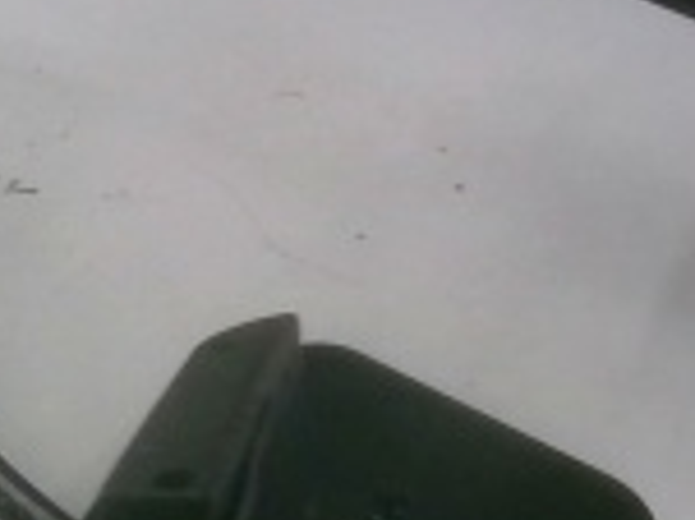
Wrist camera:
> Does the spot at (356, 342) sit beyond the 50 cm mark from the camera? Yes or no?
no
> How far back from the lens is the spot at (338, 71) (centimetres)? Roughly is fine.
Roughly 35 cm.
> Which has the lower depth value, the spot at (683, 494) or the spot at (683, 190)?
The spot at (683, 494) is closer to the camera.
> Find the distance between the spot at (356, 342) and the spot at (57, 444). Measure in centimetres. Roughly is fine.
Somewhere around 7 cm.
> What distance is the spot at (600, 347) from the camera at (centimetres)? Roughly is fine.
Roughly 26 cm.
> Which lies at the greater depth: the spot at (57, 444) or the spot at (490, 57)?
Farther: the spot at (490, 57)
